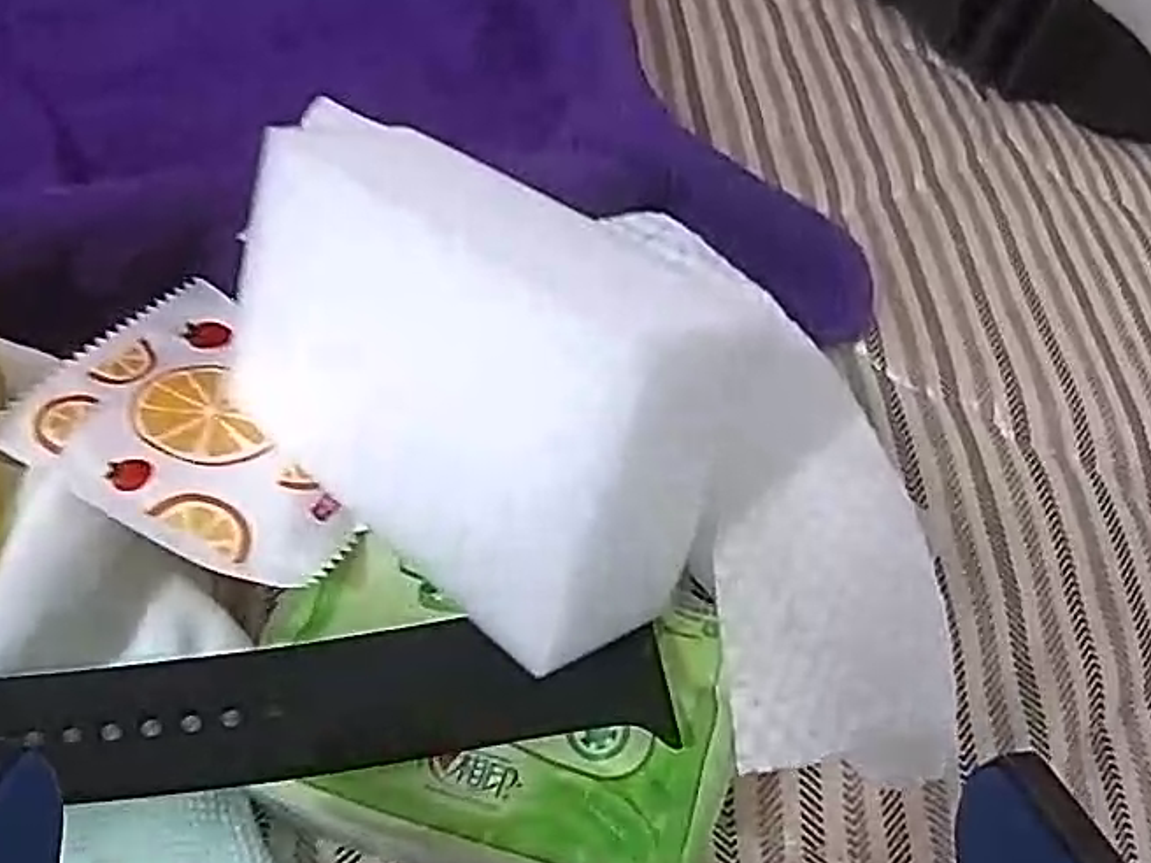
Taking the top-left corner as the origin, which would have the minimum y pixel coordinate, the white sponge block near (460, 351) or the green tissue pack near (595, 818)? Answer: The white sponge block.
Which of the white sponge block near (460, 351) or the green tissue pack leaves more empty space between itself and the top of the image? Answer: The green tissue pack.
